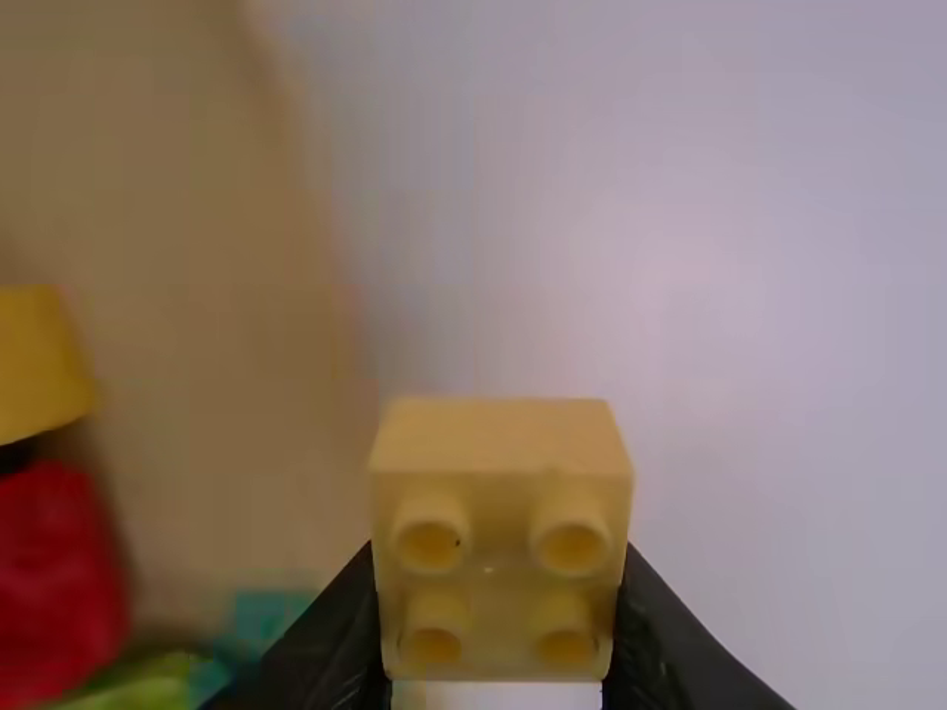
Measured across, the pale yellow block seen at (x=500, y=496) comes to three centimetres.
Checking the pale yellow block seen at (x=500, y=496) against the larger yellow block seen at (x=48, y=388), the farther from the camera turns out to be the larger yellow block.
